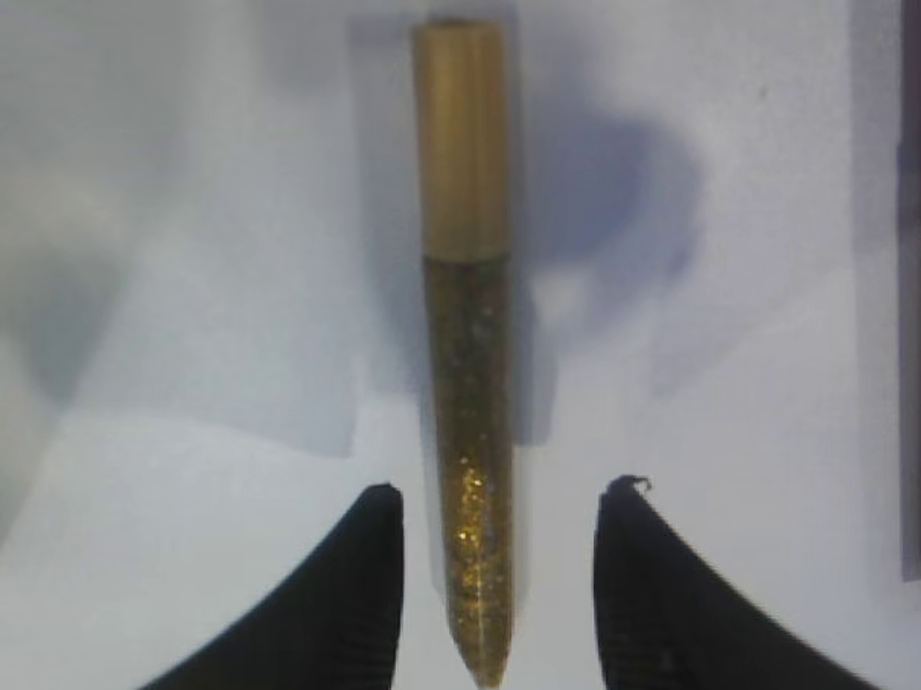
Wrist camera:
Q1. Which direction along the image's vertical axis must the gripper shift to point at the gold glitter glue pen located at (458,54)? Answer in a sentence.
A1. To be aimed dead at the gold glitter glue pen, I should move in my camera view up.

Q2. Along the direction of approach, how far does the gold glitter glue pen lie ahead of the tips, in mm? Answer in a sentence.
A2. Along the gripper's pointing direction, the gold glitter glue pen lies ahead of the fingertips by 9 mm.

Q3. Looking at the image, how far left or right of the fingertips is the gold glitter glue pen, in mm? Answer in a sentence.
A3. With respect to the gripper tips, the lateral displacement of the gold glitter glue pen is 6 mm left.

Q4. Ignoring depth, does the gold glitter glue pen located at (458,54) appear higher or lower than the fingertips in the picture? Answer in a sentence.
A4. In the picture, the gold glitter glue pen located at (458,54) appears higher than the fingertips.

